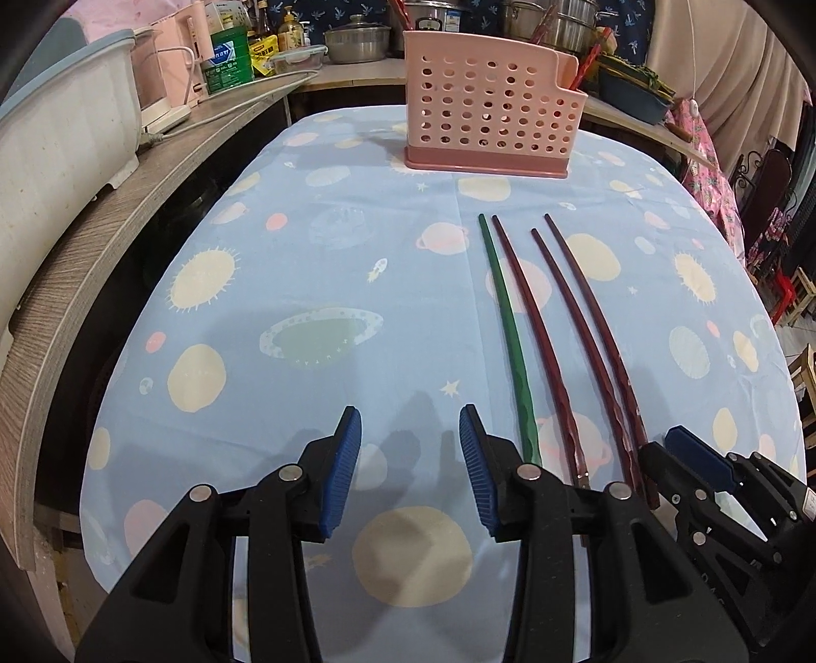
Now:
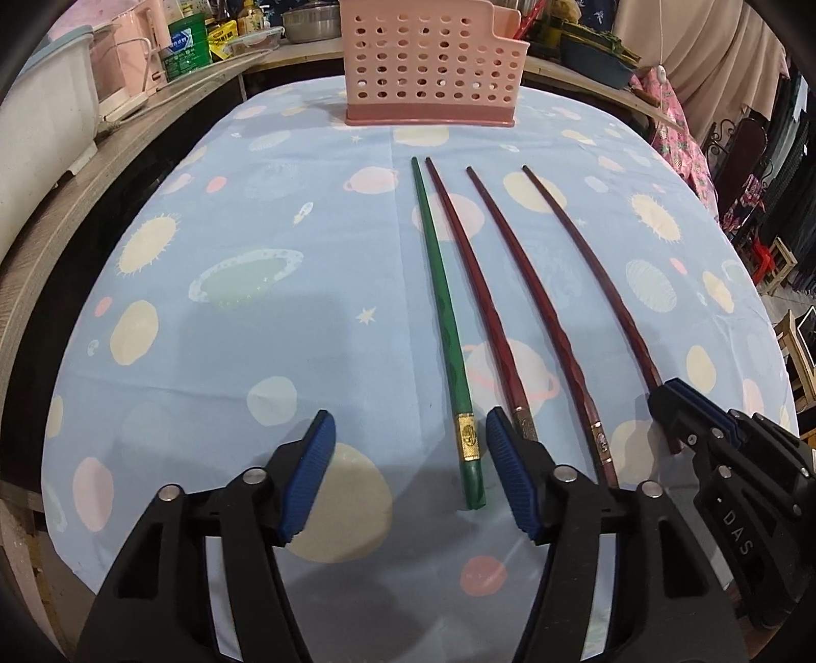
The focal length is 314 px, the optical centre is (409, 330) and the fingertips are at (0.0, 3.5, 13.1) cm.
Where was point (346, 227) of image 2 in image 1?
[423, 290]
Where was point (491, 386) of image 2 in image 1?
[557, 455]
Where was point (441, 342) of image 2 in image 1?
[518, 419]
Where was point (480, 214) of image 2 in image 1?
[547, 284]
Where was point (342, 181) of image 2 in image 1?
[415, 237]
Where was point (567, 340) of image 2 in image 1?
[620, 413]
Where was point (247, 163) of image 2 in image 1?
[308, 202]
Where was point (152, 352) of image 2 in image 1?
[220, 403]
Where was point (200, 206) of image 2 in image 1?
[261, 244]
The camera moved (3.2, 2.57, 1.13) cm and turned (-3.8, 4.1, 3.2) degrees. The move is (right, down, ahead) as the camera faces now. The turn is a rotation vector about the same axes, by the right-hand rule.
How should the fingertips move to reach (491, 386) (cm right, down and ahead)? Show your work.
Match in image 1: (557, 455)
Lens distortion: too large to triangulate
Estimated depth ≈ 13.5 cm
Right of the camera ≈ 3.7 cm
Down from the camera ≈ 2.5 cm
Offset = (right, down, depth) − fingertips = (3.7, 2.5, 13.5) − (0.0, 3.5, 13.1) = (3.7, -1.0, 0.4) cm
Would closing now pinch that exact spot? maybe
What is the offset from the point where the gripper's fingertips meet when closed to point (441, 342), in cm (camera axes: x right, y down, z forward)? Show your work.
Match in image 1: (518, 419)
Lens distortion: too large to triangulate
Estimated depth ≈ 14.6 cm
Right of the camera = (x − centre x) × depth / focal length = (441 − 409) × 14.6 / 314 = 1.5 cm
Down from the camera = (y − centre y) × depth / focal length = (342 − 330) × 14.6 / 314 = 0.6 cm
Offset = (right, down, depth) − fingertips = (1.5, 0.6, 14.6) − (0.0, 3.5, 13.1) = (1.5, -2.9, 1.5) cm
Would closing now pinch that exact spot? no
